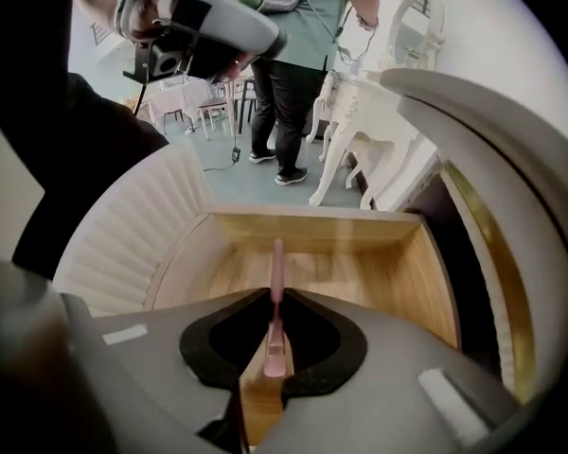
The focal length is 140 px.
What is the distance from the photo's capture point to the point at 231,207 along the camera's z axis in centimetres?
15.7

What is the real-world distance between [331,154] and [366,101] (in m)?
0.290

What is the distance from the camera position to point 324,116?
4.483ft

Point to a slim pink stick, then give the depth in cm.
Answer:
[277, 263], 12.1 cm

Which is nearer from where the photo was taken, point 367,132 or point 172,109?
point 367,132

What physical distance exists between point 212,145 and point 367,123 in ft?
5.508

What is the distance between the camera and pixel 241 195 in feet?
3.402

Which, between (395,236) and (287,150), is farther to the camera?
(287,150)

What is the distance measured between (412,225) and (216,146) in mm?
1891

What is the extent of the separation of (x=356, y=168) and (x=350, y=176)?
88 mm

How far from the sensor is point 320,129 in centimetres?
152.0

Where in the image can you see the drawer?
(356,279)

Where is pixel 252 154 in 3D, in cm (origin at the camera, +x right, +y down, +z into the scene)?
(-29.6, -68.2, 123.8)

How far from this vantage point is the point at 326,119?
1.394 meters

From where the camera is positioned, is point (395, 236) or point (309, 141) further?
point (309, 141)

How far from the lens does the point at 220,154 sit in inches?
53.43

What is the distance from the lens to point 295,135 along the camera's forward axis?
842mm

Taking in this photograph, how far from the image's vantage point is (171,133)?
180.1cm

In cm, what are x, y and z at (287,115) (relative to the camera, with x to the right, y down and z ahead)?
(2.4, -66.5, 72.5)
